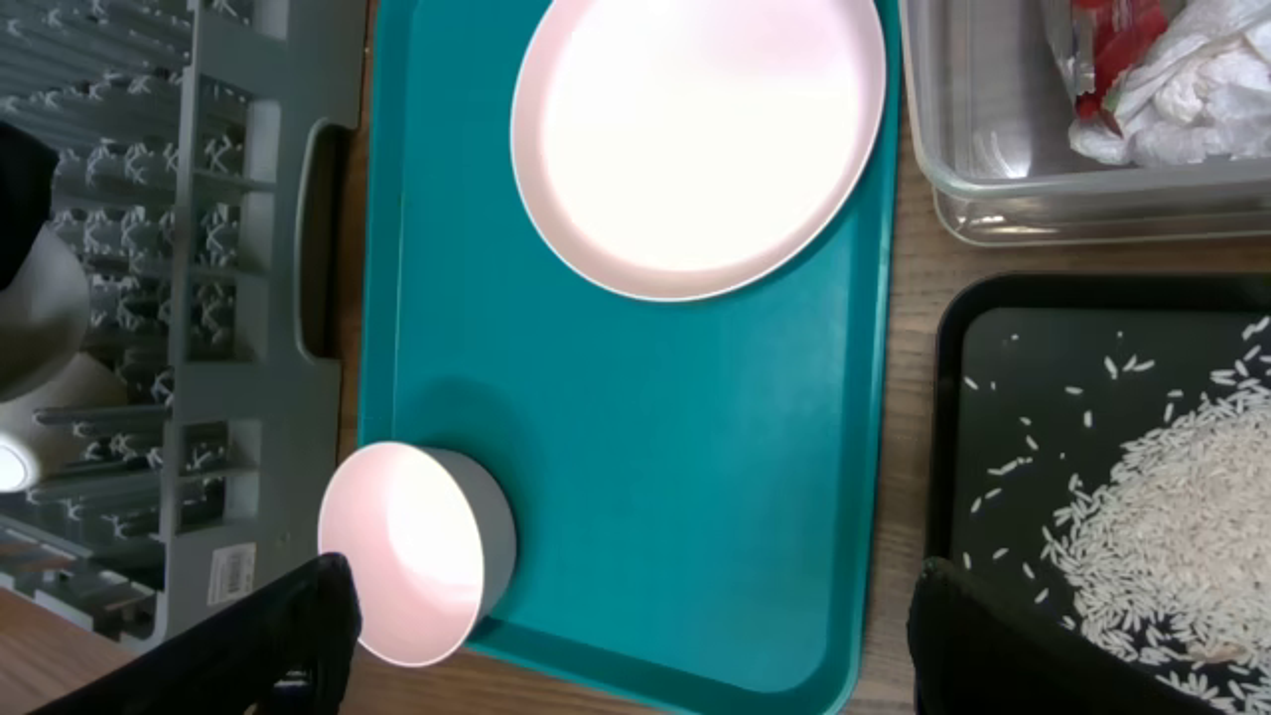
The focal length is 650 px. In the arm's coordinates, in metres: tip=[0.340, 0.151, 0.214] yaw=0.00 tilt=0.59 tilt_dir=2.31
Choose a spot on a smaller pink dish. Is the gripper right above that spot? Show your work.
Smaller pink dish: at (418, 525)
Spot straight below the gripper: (827, 429)
Offset right in the image: about -0.237 m
Offset up in the image: about -0.071 m
Image right, in the arm's axes = (cos(yaw), sin(yaw)) = (cos(0.00), sin(0.00)) = (1.000, 0.000)
Image up, in the arm's axes = (-sin(yaw), cos(yaw)) = (0.000, 1.000)
Move = offset right * image right + offset up * image up = -0.237 * (1.000, 0.000) + (-0.071) * (0.000, 1.000) = (-0.237, -0.071) m
New position = tip + move = (0.340, 0.151) + (-0.237, -0.071) = (0.103, 0.080) m
Length of the move = sqrt((-0.237)^2 + (-0.071)^2) = 0.247 m
Lined up (within 0.02 m)? 0.247 >= 0.02, so no
